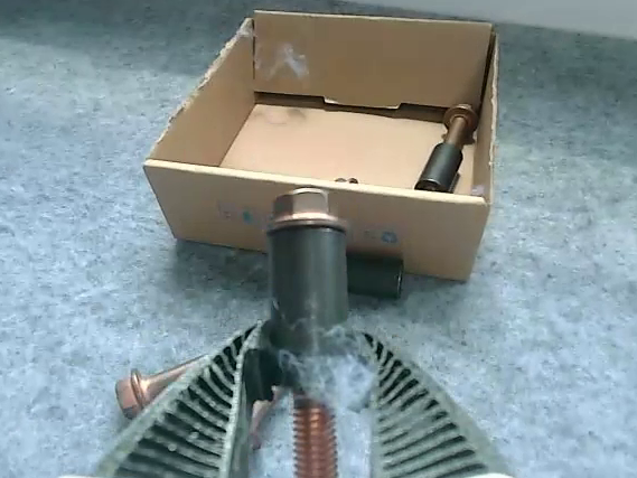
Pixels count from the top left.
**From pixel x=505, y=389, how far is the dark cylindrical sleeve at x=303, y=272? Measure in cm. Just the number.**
13.3

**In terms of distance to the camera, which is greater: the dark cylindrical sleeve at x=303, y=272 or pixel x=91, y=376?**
pixel x=91, y=376

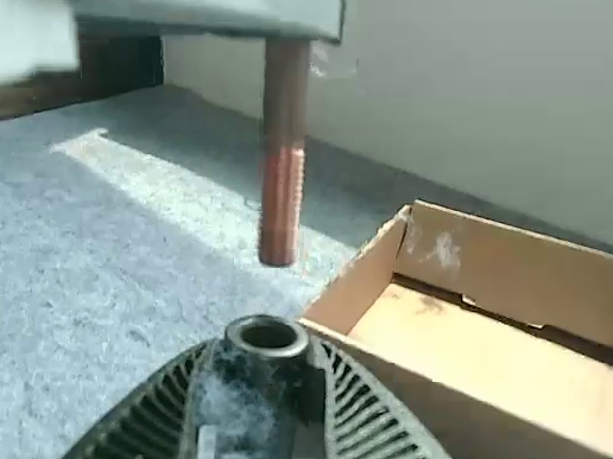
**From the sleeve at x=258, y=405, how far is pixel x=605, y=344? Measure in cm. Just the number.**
27.4

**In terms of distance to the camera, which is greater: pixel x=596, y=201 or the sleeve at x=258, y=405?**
pixel x=596, y=201

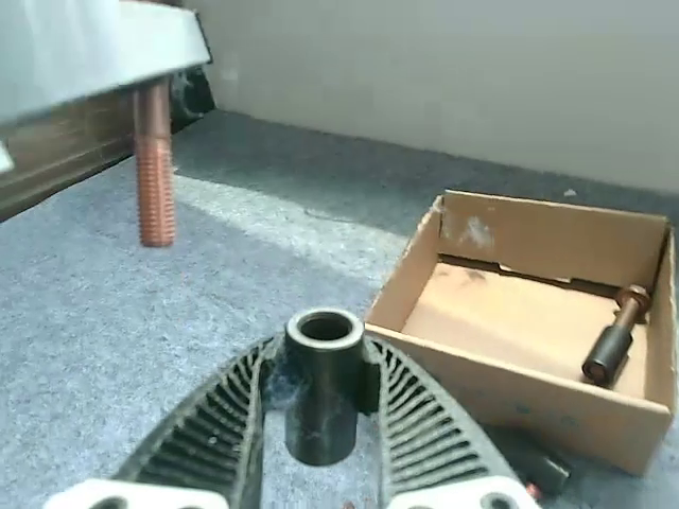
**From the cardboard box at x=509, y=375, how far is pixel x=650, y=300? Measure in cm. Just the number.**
14.5

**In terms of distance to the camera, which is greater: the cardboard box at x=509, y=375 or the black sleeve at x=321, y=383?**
cardboard box

